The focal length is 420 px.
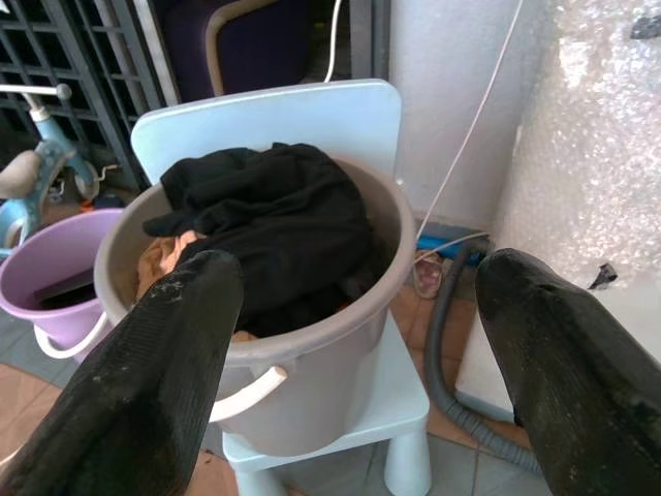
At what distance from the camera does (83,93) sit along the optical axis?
51.38 inches

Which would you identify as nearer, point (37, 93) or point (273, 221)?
point (273, 221)

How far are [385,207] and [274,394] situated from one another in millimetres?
231

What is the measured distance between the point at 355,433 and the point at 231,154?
39.4cm

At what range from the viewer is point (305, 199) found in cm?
38.3

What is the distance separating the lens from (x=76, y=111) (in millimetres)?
1331

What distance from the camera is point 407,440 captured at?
2.122 feet

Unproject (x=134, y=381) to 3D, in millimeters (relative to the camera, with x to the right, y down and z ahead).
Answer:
(-27, 18, 57)

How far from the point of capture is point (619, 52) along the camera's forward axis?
1.164ft

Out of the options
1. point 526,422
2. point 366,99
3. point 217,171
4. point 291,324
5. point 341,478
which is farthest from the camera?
point 341,478

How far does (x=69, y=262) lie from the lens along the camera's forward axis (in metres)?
0.94

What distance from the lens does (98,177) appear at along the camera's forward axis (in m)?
1.42

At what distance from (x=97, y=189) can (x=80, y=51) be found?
1.461ft

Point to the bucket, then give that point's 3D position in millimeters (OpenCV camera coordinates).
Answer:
(311,351), at (-17, 79, 315)

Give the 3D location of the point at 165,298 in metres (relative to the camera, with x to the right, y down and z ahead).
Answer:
(-0.029, 0.009, 0.071)

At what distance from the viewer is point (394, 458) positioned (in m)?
0.70

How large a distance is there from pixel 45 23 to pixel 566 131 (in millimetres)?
1373

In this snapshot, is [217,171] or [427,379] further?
[427,379]
